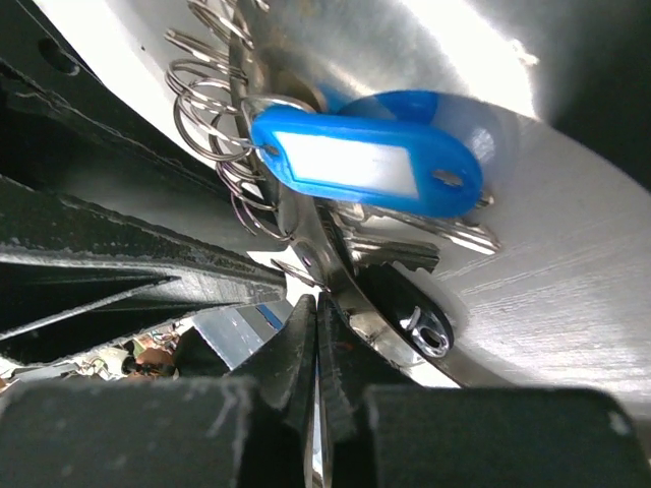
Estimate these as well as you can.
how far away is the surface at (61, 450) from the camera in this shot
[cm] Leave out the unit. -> 3.0
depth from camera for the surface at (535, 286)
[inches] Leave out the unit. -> 3.2
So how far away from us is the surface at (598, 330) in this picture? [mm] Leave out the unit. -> 78
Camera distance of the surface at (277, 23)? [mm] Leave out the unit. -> 84
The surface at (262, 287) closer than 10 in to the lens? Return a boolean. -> true
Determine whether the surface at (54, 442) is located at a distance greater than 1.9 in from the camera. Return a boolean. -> false
